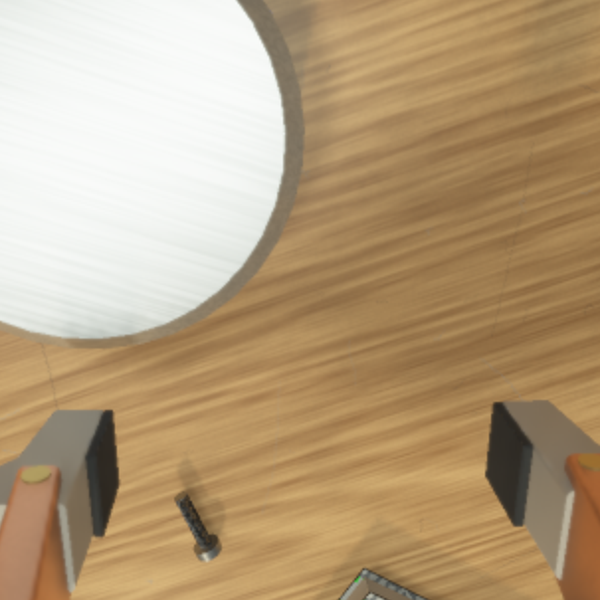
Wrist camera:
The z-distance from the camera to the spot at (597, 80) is 16.4 centimetres.
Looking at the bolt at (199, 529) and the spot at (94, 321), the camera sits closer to the spot at (94, 321).
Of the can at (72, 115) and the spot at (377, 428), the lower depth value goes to the can at (72, 115).
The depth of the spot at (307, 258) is 17.3 centimetres.
